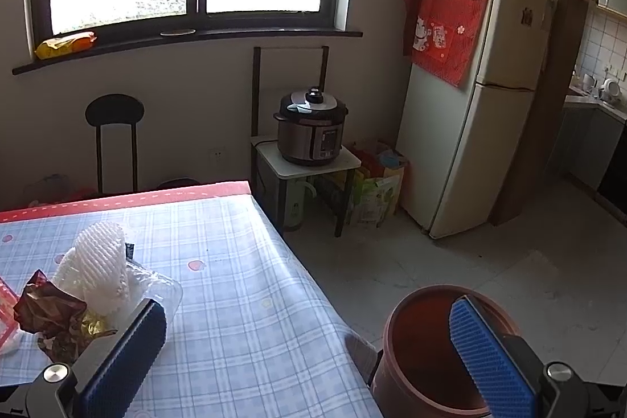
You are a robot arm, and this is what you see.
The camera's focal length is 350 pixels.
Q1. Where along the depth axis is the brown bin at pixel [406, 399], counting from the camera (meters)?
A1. approximately 0.448 meters

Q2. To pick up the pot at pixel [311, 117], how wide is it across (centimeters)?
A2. approximately 27.4 centimeters

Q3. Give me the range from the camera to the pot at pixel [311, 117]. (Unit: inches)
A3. approximately 51.6 inches

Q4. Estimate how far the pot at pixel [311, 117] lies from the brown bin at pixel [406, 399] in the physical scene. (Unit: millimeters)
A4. approximately 1066 millimeters

